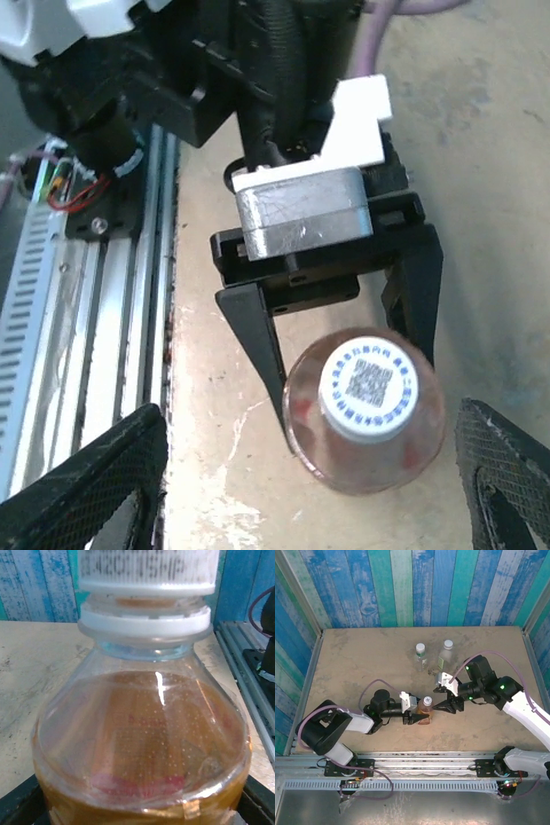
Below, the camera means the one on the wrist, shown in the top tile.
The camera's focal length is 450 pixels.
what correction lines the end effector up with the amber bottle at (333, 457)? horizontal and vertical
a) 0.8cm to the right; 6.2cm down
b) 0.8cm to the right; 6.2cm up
a) 0.8cm to the right; 6.2cm down
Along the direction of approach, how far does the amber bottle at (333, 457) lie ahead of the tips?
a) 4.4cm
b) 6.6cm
a) 4.4cm
